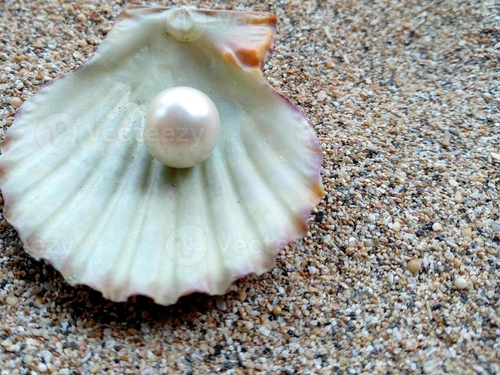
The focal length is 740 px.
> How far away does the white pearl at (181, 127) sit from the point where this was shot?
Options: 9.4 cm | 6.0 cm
9.4 cm
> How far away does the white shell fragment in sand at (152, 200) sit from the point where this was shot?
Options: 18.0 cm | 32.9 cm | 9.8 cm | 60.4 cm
9.8 cm
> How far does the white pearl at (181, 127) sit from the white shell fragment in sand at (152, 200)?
1.1 cm
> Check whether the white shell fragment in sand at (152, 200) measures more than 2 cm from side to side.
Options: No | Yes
Yes
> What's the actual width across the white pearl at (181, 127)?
1.0 cm
